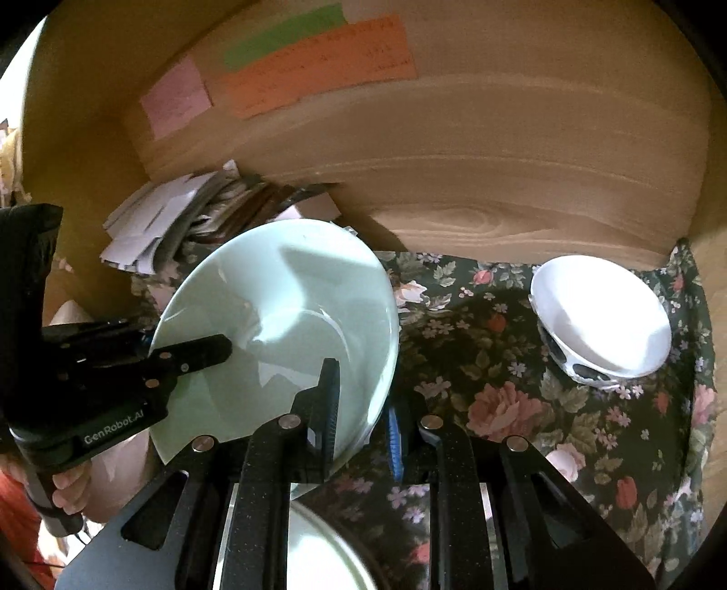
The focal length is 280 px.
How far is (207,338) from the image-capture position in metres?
0.153

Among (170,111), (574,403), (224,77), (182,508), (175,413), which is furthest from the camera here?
(170,111)

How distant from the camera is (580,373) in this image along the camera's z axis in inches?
5.83

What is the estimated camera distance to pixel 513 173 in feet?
0.689

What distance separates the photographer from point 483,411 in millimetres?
184

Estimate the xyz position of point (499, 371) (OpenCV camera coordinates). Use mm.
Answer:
(116, 57, 201)

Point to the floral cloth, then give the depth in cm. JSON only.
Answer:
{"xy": [500, 363], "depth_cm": 20.5}

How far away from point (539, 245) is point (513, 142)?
0.117m

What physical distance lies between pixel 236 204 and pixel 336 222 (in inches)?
4.75

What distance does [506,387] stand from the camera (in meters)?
0.190

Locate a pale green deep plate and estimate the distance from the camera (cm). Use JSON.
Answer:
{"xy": [282, 291], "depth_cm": 17.4}

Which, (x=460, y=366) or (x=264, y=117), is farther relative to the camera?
(x=264, y=117)

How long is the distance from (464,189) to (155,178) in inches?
19.21

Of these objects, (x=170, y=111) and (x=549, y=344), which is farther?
(x=170, y=111)

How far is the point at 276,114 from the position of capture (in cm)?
24.3

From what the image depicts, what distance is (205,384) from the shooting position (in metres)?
0.151

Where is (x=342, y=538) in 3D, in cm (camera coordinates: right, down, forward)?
(-0.8, 13.9, 12.0)

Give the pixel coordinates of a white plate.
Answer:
(318, 554)

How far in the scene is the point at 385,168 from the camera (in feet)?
0.849

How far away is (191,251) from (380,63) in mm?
259
